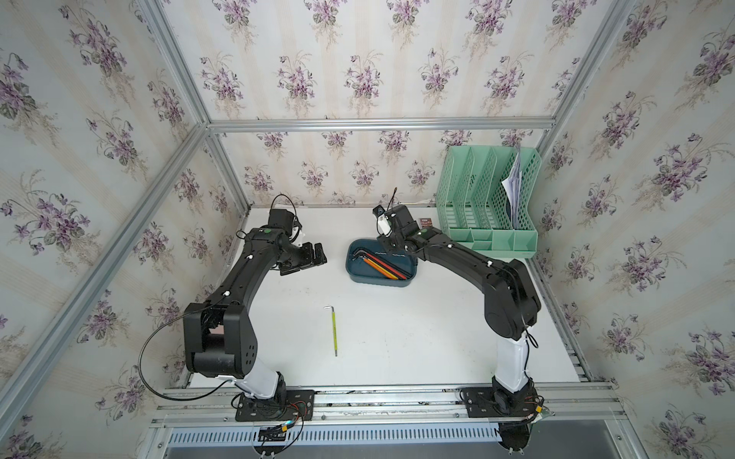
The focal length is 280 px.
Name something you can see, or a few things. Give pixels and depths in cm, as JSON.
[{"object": "green handled hex key", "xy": [335, 334], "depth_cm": 86.9}, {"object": "orange handled hex key", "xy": [380, 271], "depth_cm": 100.7}, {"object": "long black hex key", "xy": [360, 248], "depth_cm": 104.9}, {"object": "white slotted vent panel", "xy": [459, 433], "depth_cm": 70.9}, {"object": "mint green file organizer", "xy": [489, 199], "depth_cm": 124.8}, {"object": "teal plastic storage box", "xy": [361, 272], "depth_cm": 106.2}]
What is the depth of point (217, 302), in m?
0.457
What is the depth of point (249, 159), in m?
1.086
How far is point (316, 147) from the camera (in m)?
1.066
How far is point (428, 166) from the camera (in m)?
1.142
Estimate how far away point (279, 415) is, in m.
0.712
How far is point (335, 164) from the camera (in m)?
1.121
